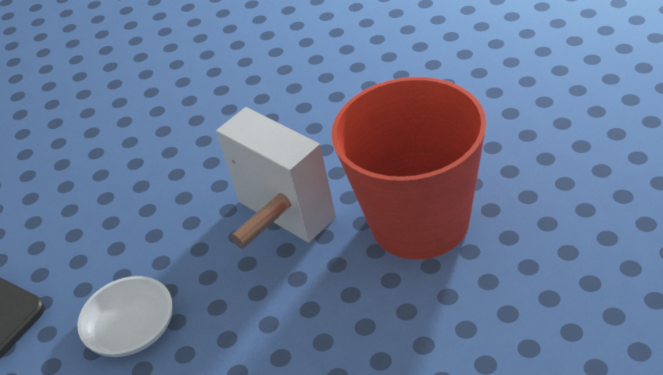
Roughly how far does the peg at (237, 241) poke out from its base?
~0.04 metres

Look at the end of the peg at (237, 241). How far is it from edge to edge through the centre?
~0.01 metres

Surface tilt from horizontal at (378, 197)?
~81°

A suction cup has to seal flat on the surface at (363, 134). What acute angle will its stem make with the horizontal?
~10°

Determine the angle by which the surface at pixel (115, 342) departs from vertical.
~90°

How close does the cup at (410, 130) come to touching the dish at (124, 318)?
~0.13 metres

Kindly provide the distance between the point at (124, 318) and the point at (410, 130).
~0.21 metres

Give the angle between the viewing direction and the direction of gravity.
~46°

